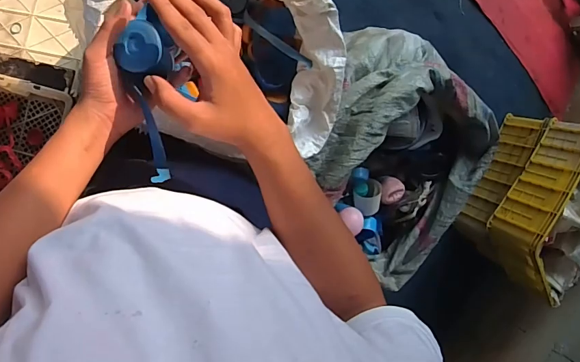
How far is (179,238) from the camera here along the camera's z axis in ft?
1.045

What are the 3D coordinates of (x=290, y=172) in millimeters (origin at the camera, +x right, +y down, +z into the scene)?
(1, -8, 405)

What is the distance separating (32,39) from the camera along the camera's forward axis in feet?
2.927

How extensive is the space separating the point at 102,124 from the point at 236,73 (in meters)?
0.149

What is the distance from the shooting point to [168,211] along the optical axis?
1.155 ft

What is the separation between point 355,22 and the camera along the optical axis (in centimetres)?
157.5

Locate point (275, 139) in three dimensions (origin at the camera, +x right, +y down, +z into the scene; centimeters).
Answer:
(-1.4, -3.9, 40.1)

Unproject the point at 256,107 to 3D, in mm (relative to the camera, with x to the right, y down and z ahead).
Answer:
(-30, -68, 388)

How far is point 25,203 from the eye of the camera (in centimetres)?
34.5

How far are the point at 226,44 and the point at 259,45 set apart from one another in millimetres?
279

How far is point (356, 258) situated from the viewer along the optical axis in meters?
0.435

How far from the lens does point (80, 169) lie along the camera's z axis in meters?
0.384

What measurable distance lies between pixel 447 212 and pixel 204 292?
30.43 inches

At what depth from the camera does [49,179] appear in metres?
0.361

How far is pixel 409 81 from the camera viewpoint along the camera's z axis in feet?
2.435
